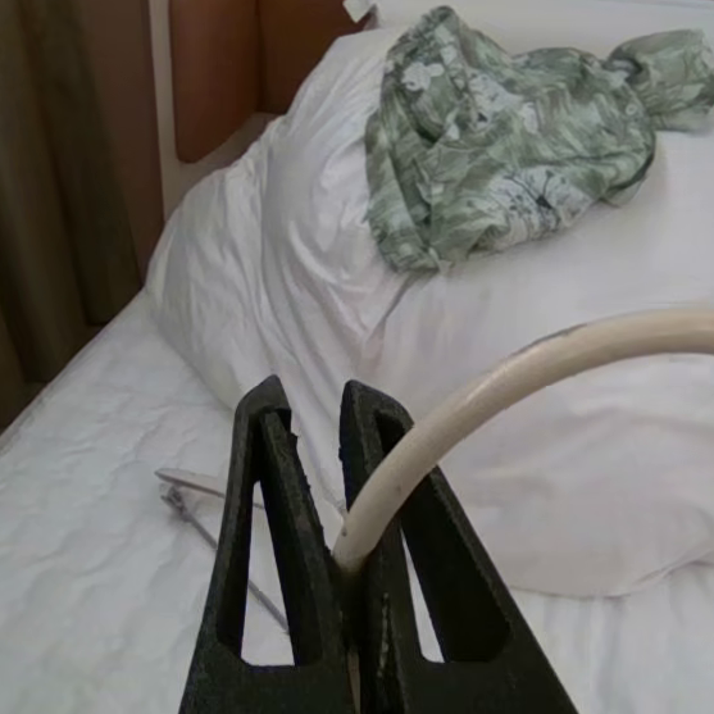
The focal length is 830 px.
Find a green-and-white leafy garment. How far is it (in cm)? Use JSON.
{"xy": [515, 130], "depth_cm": 91.0}
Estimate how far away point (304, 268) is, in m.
1.004
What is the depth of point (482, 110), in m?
0.930
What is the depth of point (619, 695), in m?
0.860
